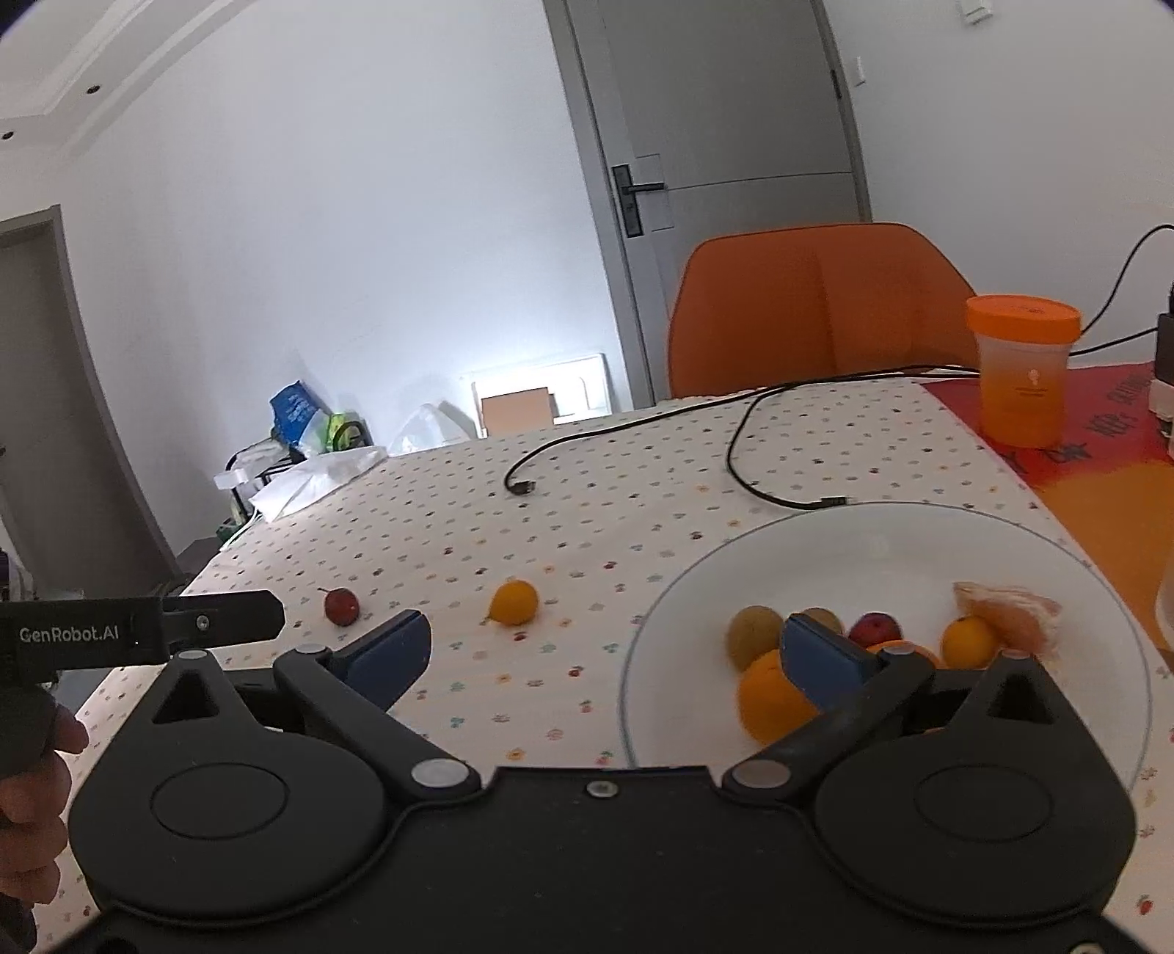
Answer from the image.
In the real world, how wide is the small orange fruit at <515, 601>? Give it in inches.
1.0 inches, roughly.
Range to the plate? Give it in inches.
Estimated at 9.6 inches.
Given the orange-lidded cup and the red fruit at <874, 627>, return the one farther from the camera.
The orange-lidded cup lies farther out.
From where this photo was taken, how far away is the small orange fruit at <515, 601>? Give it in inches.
I'd say 11.4 inches.
